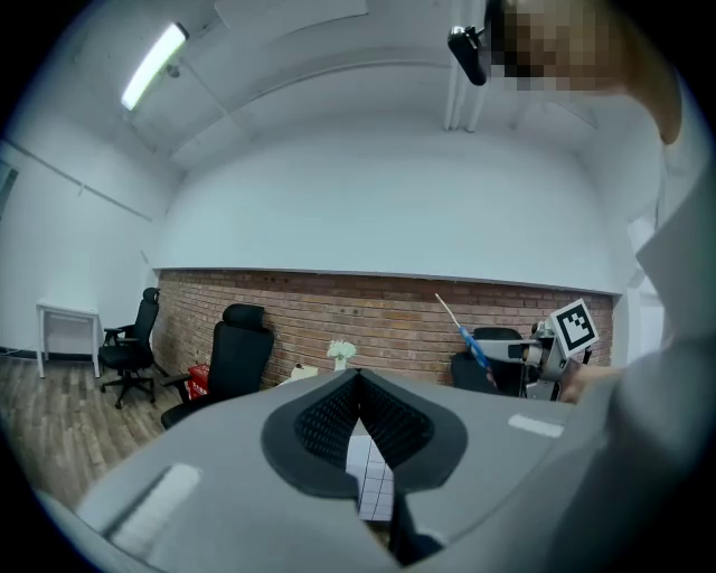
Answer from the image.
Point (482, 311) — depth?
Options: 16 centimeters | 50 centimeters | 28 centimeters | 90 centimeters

90 centimeters

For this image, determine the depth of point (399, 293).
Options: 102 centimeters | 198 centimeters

102 centimeters

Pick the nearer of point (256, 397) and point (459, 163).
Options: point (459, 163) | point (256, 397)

point (256, 397)

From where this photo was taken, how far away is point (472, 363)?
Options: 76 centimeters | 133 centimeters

76 centimeters

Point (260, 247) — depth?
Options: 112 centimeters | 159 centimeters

112 centimeters

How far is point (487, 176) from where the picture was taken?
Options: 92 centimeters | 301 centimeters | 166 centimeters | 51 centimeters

92 centimeters

